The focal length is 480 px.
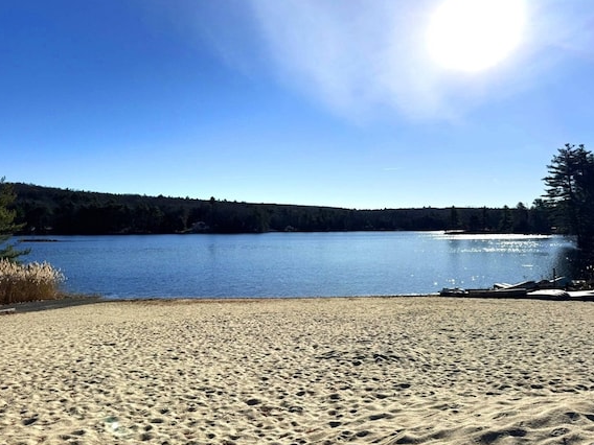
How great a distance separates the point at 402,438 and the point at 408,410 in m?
1.22

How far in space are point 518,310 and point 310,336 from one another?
7.60 meters

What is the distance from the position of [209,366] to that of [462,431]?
16.3ft

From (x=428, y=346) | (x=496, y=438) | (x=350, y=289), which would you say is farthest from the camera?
(x=350, y=289)

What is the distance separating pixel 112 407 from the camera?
6.00 metres

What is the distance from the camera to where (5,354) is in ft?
29.8

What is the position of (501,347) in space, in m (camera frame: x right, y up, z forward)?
(3.91, -2.39, 9.23)

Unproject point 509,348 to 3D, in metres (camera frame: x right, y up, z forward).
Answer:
(4.01, -2.38, 9.10)

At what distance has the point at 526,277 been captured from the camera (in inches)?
1201

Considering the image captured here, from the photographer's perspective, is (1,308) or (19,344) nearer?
(19,344)

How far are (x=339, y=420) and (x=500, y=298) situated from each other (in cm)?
1603

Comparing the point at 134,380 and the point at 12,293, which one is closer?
the point at 134,380

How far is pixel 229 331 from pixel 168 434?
6.84 metres

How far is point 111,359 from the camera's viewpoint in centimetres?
876

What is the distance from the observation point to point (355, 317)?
14.1 m

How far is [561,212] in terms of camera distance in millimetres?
63508

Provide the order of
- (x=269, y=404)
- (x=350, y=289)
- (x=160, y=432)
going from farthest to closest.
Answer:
(x=350, y=289) → (x=269, y=404) → (x=160, y=432)

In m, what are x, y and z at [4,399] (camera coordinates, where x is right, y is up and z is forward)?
(-3.80, -2.31, 6.28)

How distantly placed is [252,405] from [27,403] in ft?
9.41

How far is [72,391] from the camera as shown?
6.72 metres

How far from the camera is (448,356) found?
852cm

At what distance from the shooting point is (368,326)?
12.2 meters

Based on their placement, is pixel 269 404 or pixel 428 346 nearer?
pixel 269 404
